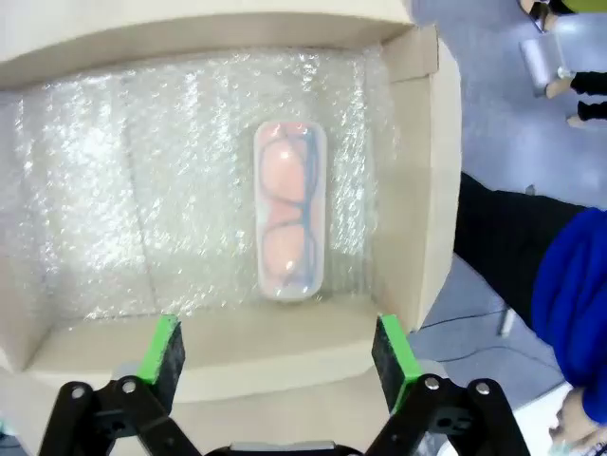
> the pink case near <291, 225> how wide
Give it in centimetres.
To fit around the pink case near <291, 225>, the fingers should spread 5.9cm.
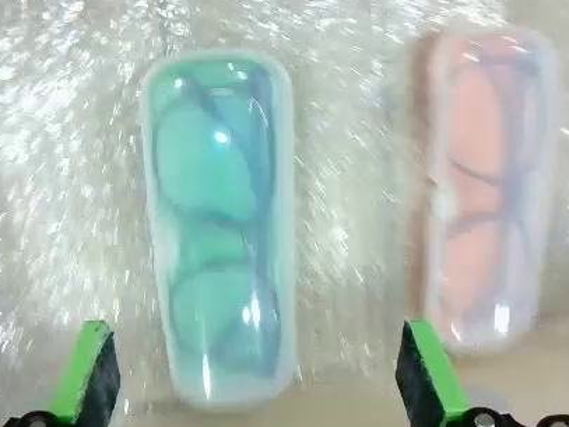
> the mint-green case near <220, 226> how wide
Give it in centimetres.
To fit around the mint-green case near <220, 226>, the fingers should spread 6.3cm.
